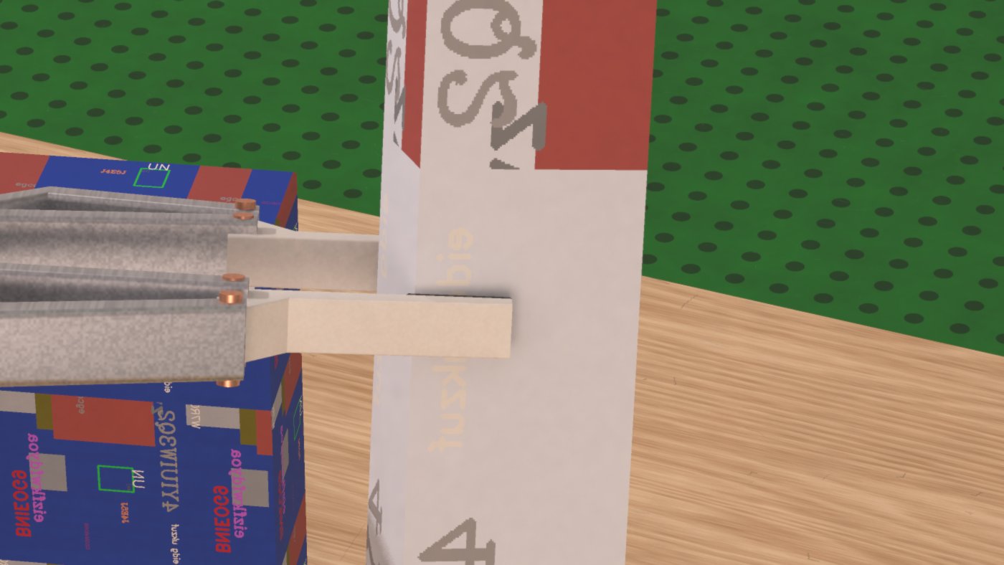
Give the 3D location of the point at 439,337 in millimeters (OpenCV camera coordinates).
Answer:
(-12, 11, 748)

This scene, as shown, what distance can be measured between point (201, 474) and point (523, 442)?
18.2 cm

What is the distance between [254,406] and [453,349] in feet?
0.576

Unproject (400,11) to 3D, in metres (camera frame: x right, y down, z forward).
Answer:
(-0.021, -0.055, 0.768)

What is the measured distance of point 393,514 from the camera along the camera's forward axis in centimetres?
77.5

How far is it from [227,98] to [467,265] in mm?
2330

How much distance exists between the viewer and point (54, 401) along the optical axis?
923 mm

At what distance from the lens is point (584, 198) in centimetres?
75.6

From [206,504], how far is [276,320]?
0.199 m

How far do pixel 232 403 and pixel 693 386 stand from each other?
0.301m

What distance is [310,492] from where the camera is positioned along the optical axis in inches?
44.81

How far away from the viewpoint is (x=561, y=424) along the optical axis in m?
0.766

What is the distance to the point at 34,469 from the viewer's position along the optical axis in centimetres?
93.4

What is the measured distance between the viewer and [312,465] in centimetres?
115.0

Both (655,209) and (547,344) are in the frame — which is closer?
(547,344)

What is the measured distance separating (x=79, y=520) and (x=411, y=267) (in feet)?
0.697

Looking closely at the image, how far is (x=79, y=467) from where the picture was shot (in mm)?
932

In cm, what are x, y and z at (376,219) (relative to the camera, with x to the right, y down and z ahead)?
(-4.2, -2.1, 127.8)

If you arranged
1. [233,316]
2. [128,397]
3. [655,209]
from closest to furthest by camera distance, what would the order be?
1. [233,316]
2. [128,397]
3. [655,209]

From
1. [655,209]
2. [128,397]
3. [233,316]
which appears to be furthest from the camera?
[655,209]

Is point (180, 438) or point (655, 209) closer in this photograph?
point (180, 438)

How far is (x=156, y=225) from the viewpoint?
79.8 cm

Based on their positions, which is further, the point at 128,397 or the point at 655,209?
the point at 655,209
